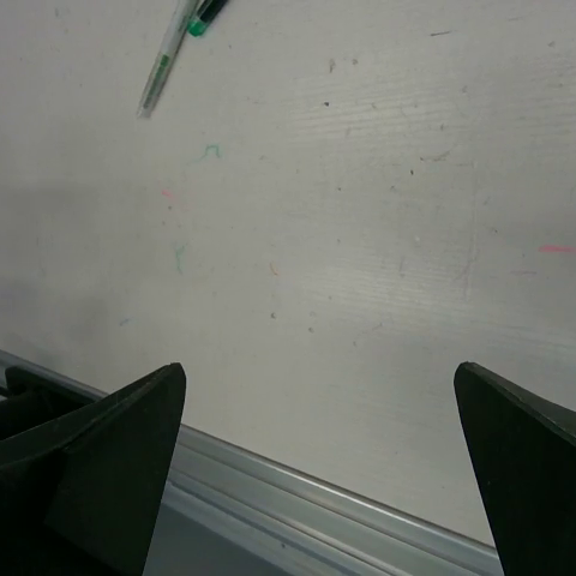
### Would you need to slide right to line up with the green pen at (x=196, y=29)?
No.

### Is the white pen at (x=161, y=63) less than 30 inches from the gripper's fingertips?
Yes.

### In the direction the gripper is pointing, how far off is the green pen at (x=196, y=29)?
9.7 inches.

